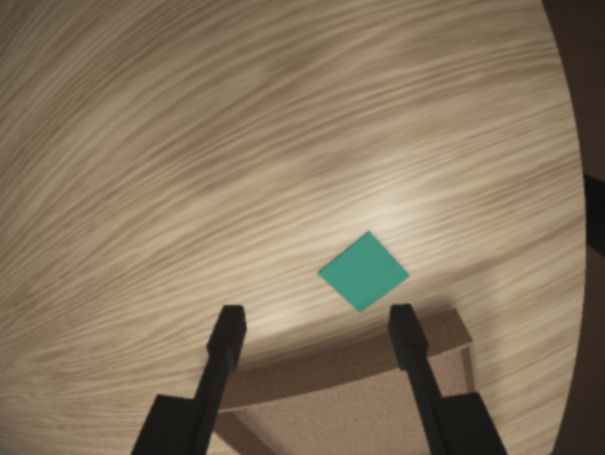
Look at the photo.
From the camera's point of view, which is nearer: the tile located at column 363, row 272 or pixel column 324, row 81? Pixel column 324, row 81
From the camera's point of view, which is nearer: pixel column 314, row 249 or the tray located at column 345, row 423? Pixel column 314, row 249
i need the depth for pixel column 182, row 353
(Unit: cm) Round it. 26 centimeters
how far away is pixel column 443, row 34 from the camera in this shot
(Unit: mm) 154 millimeters
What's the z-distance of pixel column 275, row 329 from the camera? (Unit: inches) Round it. 9 inches
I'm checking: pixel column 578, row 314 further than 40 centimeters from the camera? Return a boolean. False
